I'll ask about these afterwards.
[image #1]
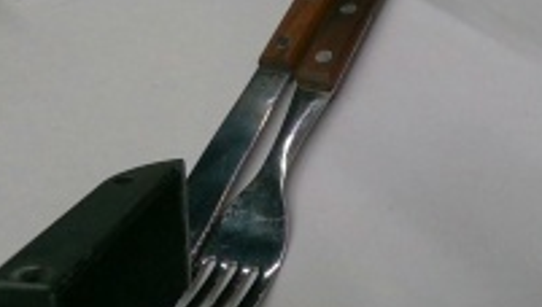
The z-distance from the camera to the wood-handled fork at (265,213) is 17 centimeters.
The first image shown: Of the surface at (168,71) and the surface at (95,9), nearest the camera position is the surface at (168,71).
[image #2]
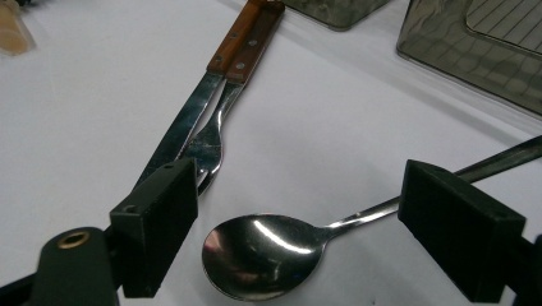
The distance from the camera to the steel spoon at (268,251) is 11 centimeters.
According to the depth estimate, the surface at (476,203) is 7 centimeters from the camera.
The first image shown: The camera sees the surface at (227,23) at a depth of 24 centimeters.
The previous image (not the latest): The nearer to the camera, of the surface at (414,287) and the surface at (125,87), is the surface at (414,287).
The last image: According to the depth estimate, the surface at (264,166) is 15 centimeters from the camera.
